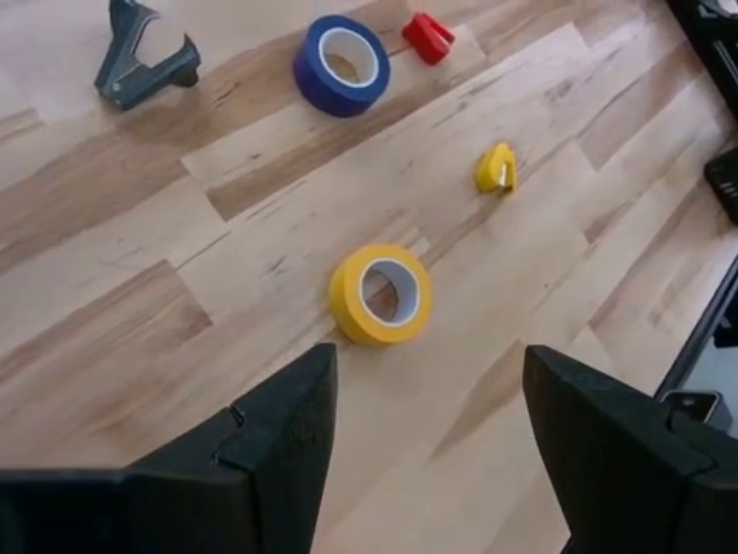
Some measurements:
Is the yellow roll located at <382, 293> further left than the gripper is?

Yep

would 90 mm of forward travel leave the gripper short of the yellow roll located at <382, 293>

Yep

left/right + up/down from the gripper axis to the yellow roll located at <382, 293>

Left by 13 mm / down by 66 mm

